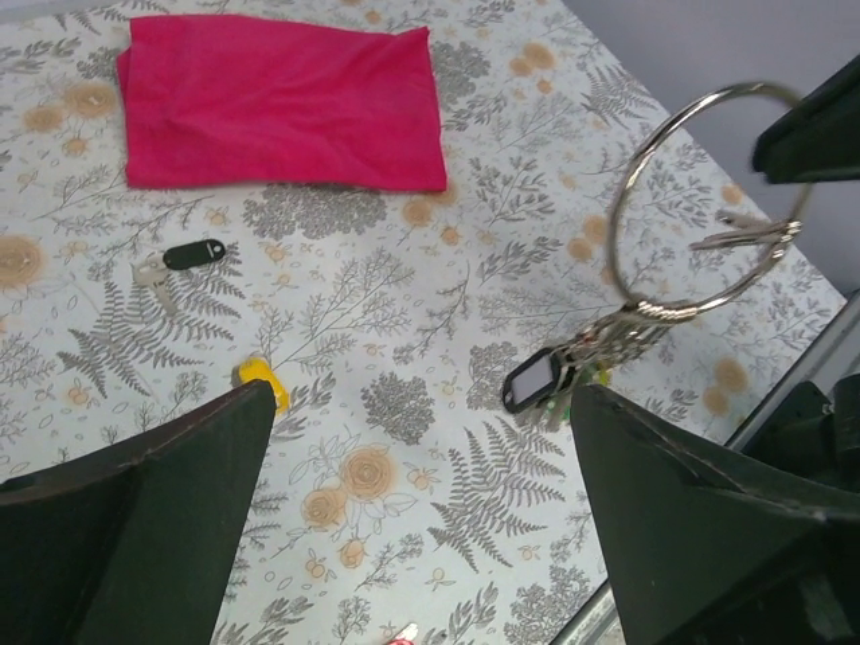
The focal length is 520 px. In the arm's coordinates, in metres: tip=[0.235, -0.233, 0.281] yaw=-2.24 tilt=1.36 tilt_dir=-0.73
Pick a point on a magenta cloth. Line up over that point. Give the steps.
Magenta cloth: at (234, 100)
Where the gripper would land: (322, 516)
Offset right in the picture ≈ -0.118 m
Offset up in the picture ≈ 0.353 m
Picture right, in the arm's axes = (cos(yaw), sin(yaw)) = (cos(-2.24), sin(-2.24)) = (-0.620, -0.784)
Picture up, in the arm's axes = (-sin(yaw), cos(yaw)) = (0.784, -0.620)
Move = offset right × picture right + offset up × picture up = -0.118 × (-0.620, -0.784) + 0.353 × (0.784, -0.620) = (0.350, -0.126) m
Goal = tip + move = (0.235, -0.233) + (0.350, -0.126) = (0.585, -0.359) m
Length of the move = √(0.350² + (-0.126)²) = 0.372 m
Lined up to begin with (within 0.02 m)? 0.372 ≥ 0.02, so no
